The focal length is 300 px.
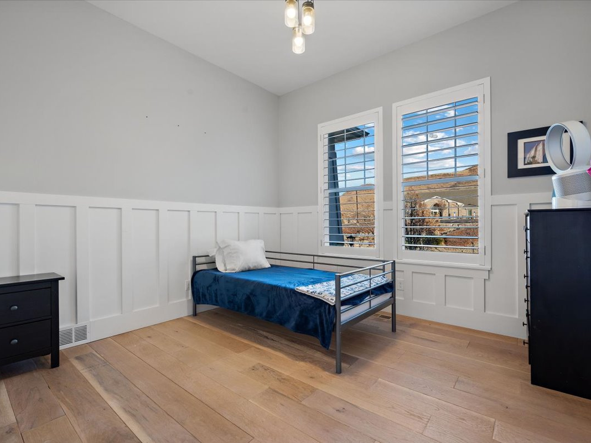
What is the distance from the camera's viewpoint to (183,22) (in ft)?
9.09

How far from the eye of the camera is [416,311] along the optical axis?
3.03 metres

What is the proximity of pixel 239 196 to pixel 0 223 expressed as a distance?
2.20 meters

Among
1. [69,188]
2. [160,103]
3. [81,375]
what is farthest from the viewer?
[160,103]

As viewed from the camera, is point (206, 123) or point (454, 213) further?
point (206, 123)

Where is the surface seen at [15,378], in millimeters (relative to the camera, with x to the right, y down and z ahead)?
(-1789, 999, 1895)

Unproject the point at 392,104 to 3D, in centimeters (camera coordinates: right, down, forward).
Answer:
(103, -125, 320)

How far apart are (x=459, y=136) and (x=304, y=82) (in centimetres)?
209

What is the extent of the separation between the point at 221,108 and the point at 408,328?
3.15 m

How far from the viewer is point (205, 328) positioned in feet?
9.30

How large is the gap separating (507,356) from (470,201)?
1306 millimetres

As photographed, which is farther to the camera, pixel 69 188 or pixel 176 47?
pixel 176 47

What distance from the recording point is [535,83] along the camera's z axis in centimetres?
243

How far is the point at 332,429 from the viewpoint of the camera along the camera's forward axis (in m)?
1.42

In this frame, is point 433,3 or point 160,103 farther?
point 160,103

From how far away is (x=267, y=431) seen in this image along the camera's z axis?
141 cm

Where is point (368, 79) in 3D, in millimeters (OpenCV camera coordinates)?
(833, -1614, 3384)

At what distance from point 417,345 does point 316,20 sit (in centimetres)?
297

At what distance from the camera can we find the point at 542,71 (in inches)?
94.3

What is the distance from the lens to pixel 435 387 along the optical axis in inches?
70.1

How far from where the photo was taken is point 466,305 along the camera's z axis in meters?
2.75

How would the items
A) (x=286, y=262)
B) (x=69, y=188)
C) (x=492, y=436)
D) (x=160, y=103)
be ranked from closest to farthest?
(x=492, y=436) → (x=69, y=188) → (x=160, y=103) → (x=286, y=262)

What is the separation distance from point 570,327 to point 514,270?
919mm
